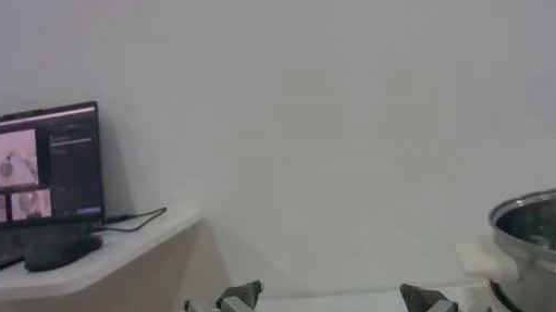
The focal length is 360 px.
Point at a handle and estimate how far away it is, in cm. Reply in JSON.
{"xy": [486, 263], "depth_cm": 33.7}
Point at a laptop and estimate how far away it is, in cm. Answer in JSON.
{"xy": [35, 158], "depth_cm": 73.3}
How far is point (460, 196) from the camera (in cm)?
67.3
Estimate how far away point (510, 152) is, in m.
0.648
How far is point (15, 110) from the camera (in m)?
0.773
